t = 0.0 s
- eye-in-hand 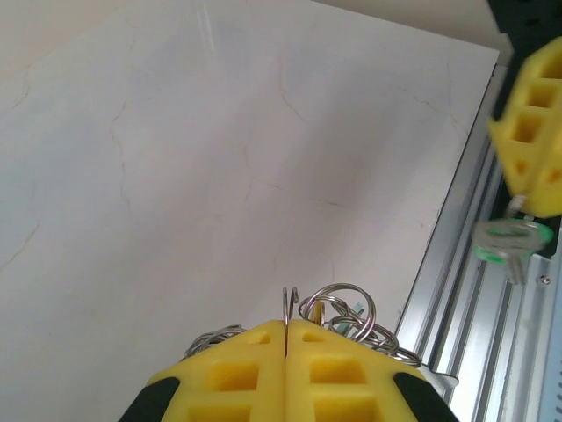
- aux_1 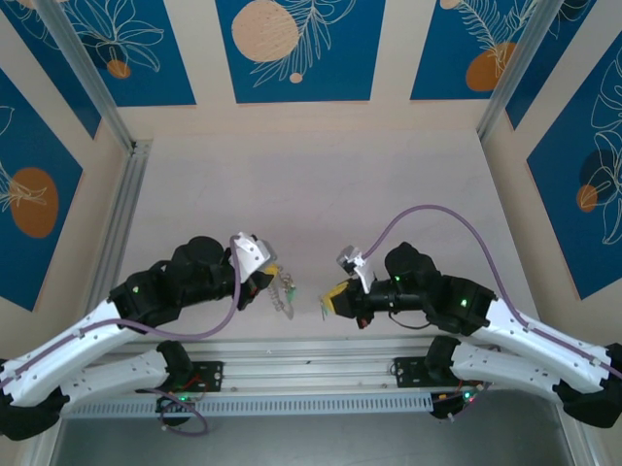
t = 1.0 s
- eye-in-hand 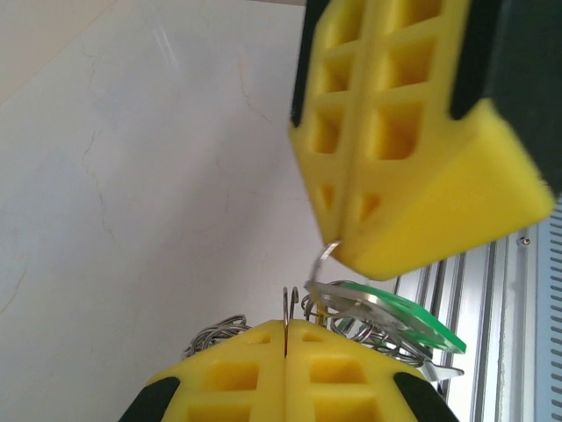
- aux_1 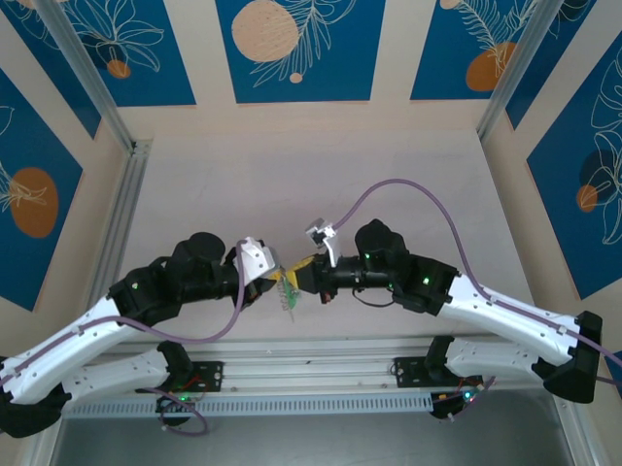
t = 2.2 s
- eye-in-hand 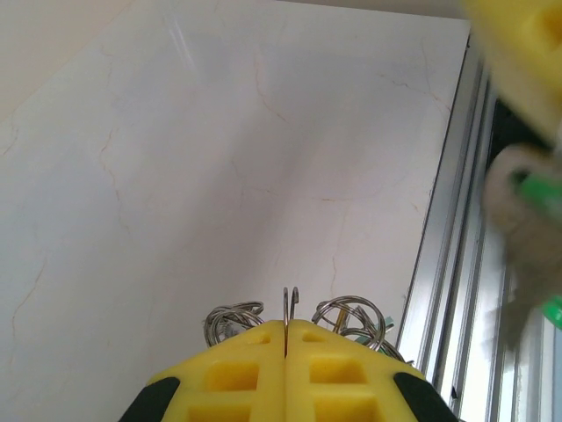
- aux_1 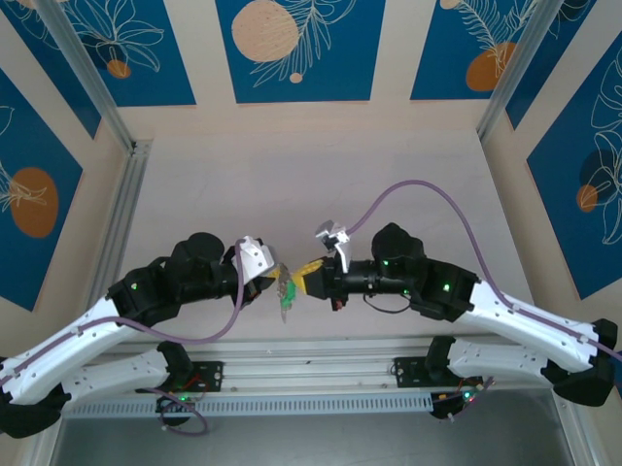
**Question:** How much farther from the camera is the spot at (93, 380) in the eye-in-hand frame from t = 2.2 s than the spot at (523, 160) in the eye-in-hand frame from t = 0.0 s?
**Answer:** 21.7 cm

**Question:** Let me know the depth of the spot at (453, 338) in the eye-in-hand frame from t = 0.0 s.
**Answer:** 34.2 cm

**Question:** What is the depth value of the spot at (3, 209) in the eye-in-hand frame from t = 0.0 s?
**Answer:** 43.0 cm

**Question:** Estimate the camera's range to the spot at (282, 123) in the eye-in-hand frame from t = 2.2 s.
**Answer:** 51.0 cm

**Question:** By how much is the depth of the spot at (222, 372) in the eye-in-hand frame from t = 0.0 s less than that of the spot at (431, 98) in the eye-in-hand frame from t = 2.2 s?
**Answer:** 43.2 cm

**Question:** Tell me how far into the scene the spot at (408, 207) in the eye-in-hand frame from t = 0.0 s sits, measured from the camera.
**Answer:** 42.3 cm

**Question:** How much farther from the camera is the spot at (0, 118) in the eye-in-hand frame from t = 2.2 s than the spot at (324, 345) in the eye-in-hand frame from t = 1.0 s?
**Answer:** 51.1 cm

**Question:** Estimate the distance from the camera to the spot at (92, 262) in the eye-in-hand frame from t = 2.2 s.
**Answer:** 42.2 cm

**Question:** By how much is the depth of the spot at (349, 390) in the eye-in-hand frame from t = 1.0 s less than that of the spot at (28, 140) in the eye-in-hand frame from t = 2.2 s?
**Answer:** 49.5 cm

